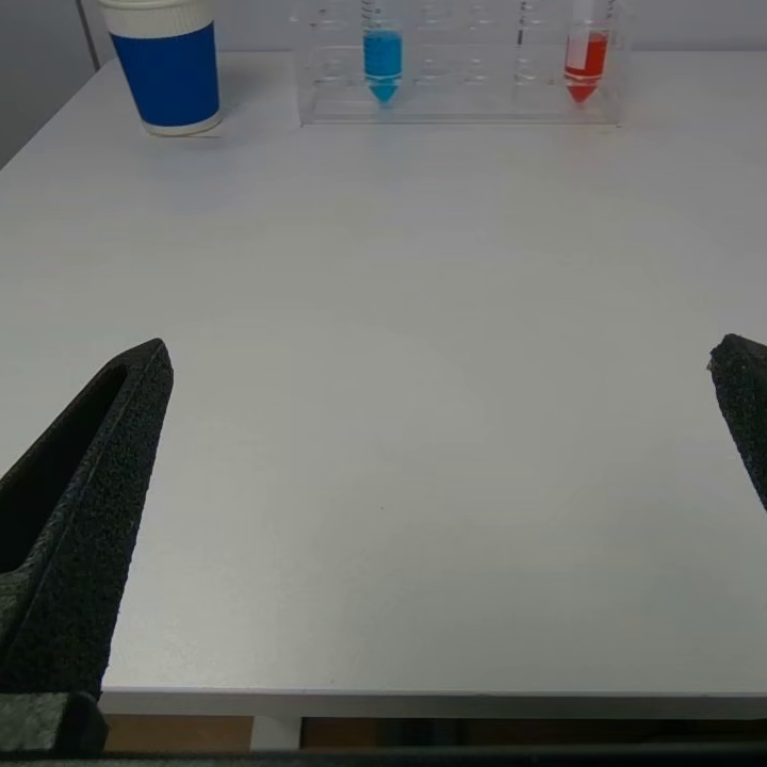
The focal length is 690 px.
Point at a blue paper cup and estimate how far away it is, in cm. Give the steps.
Position in the image: (177, 67)
Endpoints: (124, 69), (215, 61)
Span in the image = √((215 - 124)² + (69 - 61)²) = 91 px
True span ≈ 6.3 cm
Distance from the camera = focal length × true span / span in the image = 690 × 6.3 / 91 = 47.8 cm
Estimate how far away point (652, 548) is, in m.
0.24
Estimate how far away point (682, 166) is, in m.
0.47
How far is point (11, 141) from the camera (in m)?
0.76
